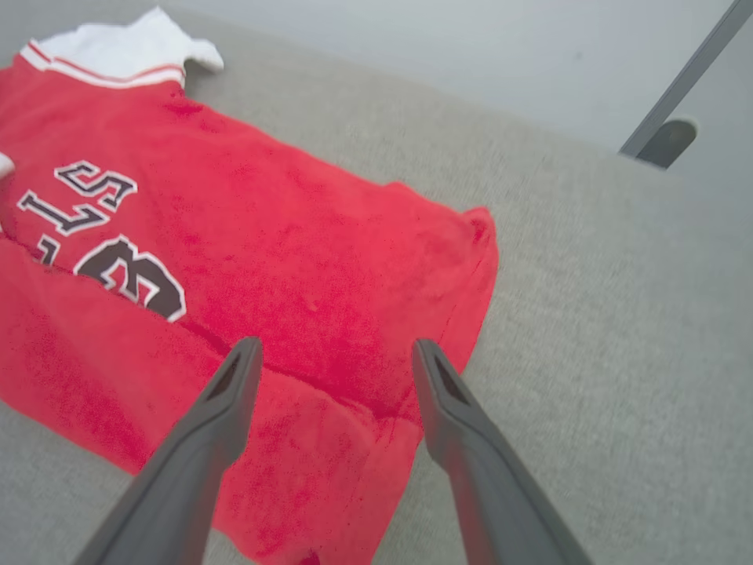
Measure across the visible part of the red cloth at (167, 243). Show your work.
Real size ≈ 21.9 cm
Opposite edges: (53, 430), (242, 122)
Apparent size = √((242 − 53)² + (430 − 122)²) = 361 px
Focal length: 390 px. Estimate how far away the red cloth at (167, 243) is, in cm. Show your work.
Depth = focal length × real size / apparent size = 390 × 21.9 / 361 = 23.7 cm
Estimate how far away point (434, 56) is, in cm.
51.6
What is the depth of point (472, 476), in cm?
6.9
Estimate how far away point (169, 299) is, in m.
0.216
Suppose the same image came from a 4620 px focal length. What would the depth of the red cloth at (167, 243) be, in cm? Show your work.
Depth = focal length × real size / apparent size = 4620 × 21.9 / 361 = 280.3 cm
